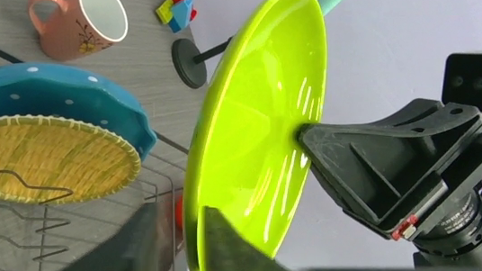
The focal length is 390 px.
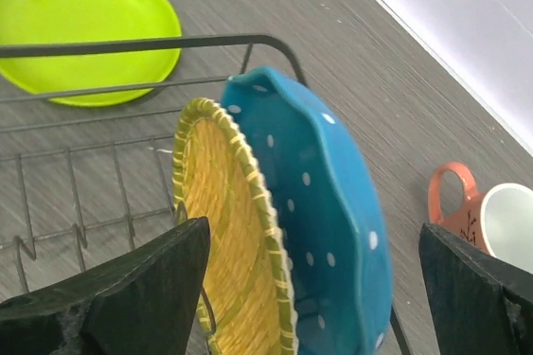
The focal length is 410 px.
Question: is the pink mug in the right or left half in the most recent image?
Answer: right

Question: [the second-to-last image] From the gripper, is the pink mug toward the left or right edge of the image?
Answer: left

